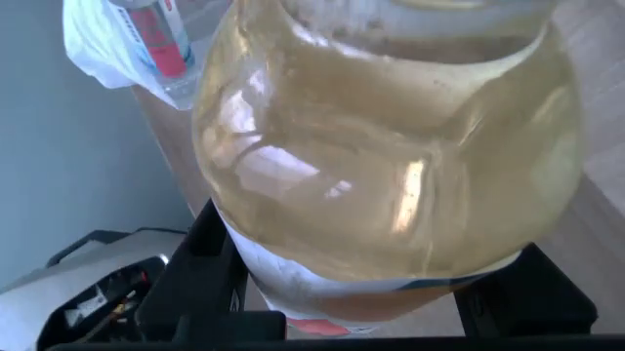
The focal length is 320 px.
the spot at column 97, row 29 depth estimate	37.0 cm
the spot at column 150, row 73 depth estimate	36.5 cm
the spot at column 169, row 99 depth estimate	38.5 cm
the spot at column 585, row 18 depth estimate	36.0 cm
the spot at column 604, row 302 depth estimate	38.1 cm
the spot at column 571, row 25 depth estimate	37.1 cm
